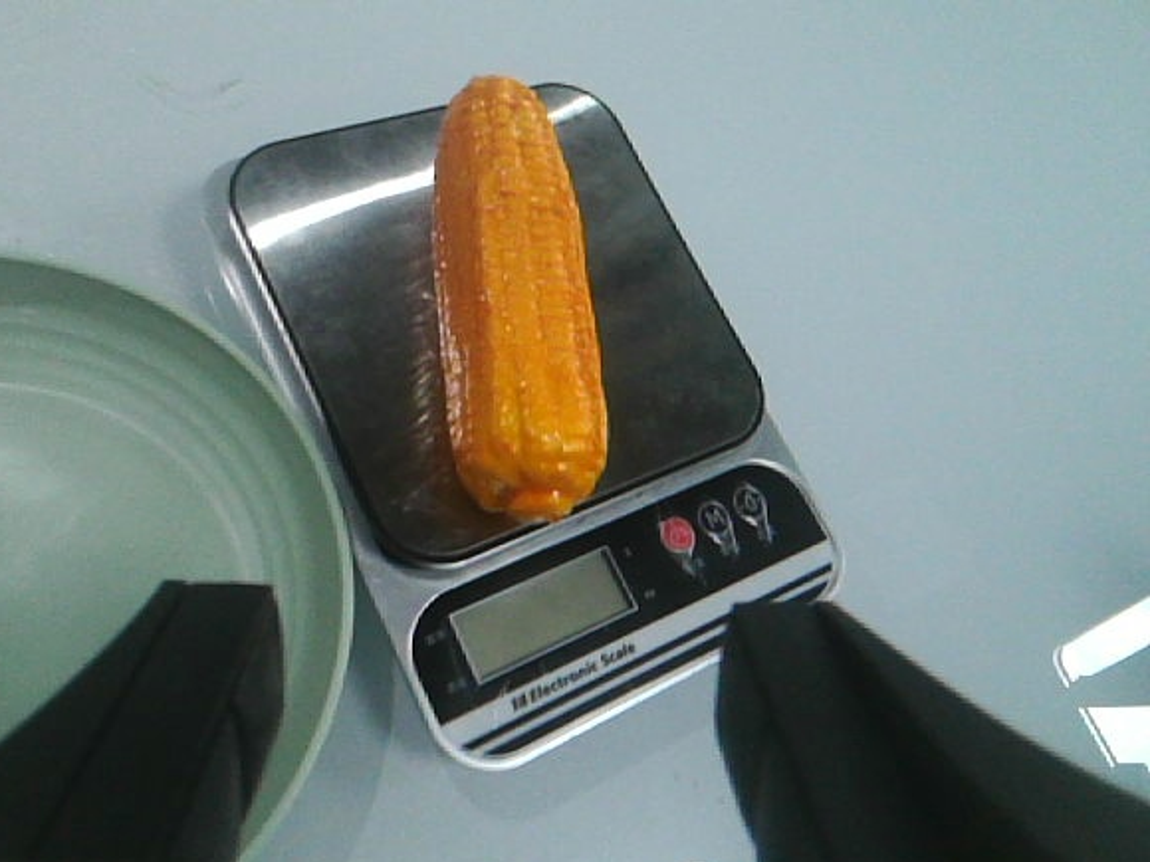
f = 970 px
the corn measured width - 4.2 centimetres
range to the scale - 27.7 centimetres
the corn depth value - 24.4 centimetres
